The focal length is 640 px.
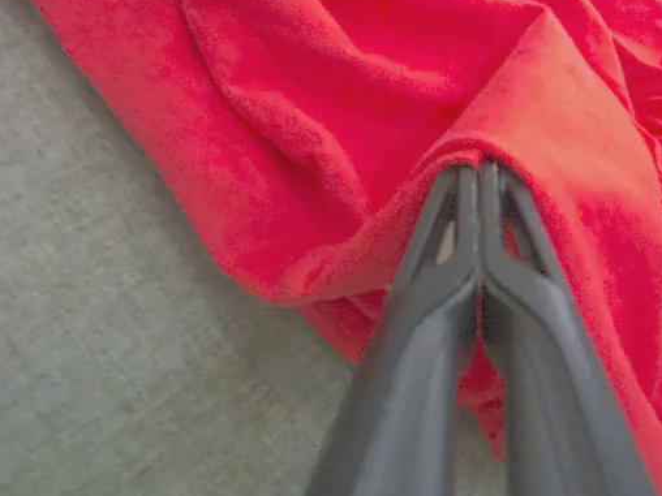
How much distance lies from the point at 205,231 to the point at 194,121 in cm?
2.5

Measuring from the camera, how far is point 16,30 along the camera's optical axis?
14.6cm

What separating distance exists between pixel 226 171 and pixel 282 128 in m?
0.01

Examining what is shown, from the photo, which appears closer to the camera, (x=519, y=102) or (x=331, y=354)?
(x=519, y=102)

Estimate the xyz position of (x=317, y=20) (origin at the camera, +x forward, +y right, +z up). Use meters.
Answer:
(0.152, -0.004, 0.056)

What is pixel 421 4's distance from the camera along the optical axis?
15.5 cm

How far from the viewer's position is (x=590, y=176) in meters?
0.12

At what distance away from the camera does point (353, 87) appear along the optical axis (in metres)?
0.16

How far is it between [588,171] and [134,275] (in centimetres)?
9.5

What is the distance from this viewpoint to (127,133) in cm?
14.9

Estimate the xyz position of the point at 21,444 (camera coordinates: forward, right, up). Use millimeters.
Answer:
(129, -53, -34)

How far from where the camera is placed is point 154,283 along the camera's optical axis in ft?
0.47

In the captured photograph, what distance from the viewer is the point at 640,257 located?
124mm

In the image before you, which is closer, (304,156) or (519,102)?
(519,102)

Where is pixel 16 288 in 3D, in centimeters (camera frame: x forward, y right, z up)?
(13.4, -5.8, -0.7)

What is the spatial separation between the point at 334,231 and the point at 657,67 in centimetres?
15.0

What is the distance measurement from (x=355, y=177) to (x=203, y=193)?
0.03 m

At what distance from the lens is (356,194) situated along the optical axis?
14.6 cm

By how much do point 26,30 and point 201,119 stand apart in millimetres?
42

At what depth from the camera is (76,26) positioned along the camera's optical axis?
14.7cm
